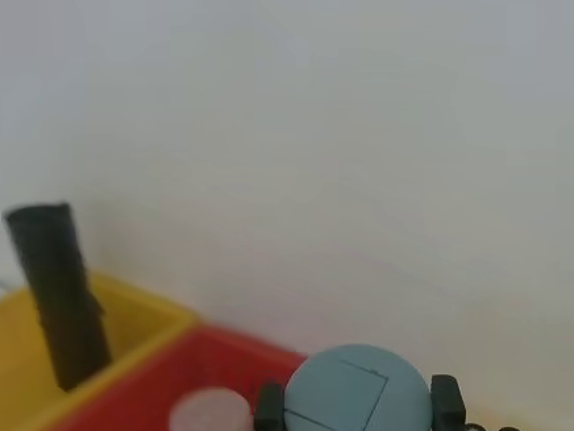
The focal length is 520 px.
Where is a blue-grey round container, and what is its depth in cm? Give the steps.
Pixel: (357, 400)
Opposite edges: (286, 424), (429, 424)
Size in pixels = 429 - 286 = 143 px
Physical size ≈ 4.4 cm
Distance from the camera = focal length * physical size / size in pixels = 520 * 4.4 / 143 = 16.0 cm
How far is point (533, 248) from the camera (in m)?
0.27
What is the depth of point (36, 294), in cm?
39.1
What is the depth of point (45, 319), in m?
0.40
